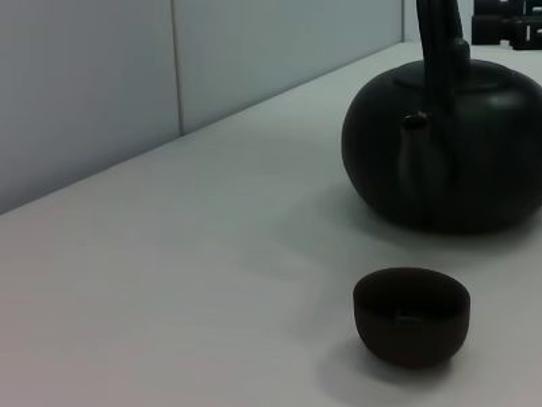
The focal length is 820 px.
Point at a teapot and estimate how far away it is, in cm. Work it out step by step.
Pixel: (454, 148)
Edges: (355, 188), (504, 66)
Apparent size = sqrt((504 - 355)^2 + (188 - 66)^2) = 193 px
Real size ≈ 11.5 cm
Distance from the camera = focal length * real size / apparent size = 820 * 11.5 / 193 = 48.9 cm
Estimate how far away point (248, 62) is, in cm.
75.0
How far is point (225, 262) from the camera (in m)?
0.46
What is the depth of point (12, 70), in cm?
54.5
